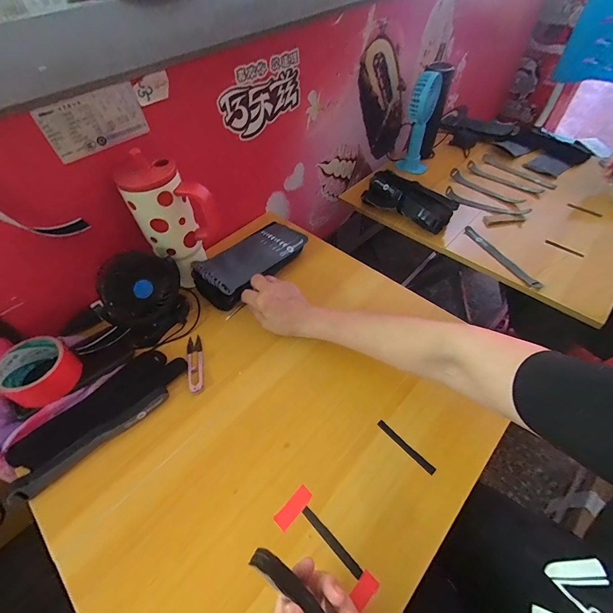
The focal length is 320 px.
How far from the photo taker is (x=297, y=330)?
48.7cm

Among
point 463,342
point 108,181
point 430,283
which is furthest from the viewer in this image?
point 430,283

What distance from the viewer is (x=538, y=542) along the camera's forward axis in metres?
0.41

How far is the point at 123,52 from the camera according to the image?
39.6 cm

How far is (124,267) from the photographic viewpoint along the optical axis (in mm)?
468

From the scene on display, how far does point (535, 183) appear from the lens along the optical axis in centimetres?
83.4

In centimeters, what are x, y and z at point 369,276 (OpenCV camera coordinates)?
(11.4, -5.5, 57.9)

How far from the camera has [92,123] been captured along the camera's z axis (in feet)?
1.37

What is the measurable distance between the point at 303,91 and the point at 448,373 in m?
0.57

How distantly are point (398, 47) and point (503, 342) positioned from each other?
2.384 feet

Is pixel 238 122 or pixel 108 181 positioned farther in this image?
pixel 238 122

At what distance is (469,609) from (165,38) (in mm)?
832

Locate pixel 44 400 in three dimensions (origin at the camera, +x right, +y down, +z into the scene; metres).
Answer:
(-0.367, 0.131, 0.447)

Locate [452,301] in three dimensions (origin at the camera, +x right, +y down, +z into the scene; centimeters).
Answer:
(56.9, -1.9, 124.8)

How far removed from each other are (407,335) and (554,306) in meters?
0.41

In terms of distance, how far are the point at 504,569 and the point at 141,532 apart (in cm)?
46.2

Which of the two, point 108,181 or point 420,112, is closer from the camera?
point 108,181

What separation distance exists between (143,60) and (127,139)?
0.10 meters

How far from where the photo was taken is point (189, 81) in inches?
18.46

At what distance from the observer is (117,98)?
0.42 m

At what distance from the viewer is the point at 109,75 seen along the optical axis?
1.305 feet

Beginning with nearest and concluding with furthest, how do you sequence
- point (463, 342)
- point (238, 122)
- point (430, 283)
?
point (463, 342)
point (238, 122)
point (430, 283)

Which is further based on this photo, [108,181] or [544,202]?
[544,202]
